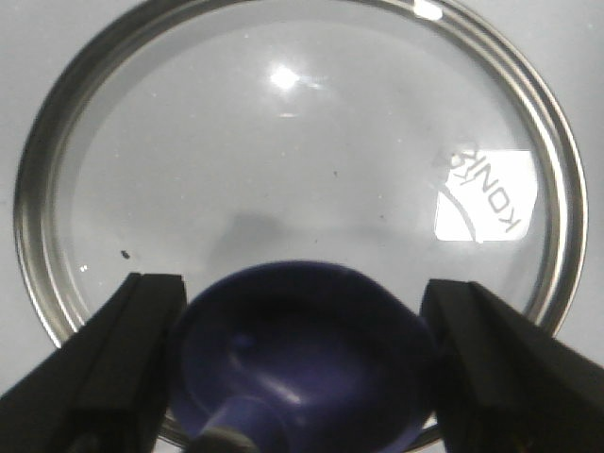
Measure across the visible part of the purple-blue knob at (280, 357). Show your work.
True size ≈ 5.2 cm
Edge pixels: (172, 357), (432, 357)
Size in pixels = 432 − 172 = 260 px
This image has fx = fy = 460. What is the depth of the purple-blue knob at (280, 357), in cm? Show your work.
Distance from the camera = focal length × true size ÷ size in pixels = 460 × 5.2 ÷ 260 = 9.2 cm
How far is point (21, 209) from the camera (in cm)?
14.6
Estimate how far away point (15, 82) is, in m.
0.137
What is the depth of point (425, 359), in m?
0.092
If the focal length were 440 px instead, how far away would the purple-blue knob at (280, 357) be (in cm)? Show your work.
Distance from the camera = focal length × true size ÷ size in pixels = 440 × 5.2 ÷ 260 = 8.8 cm
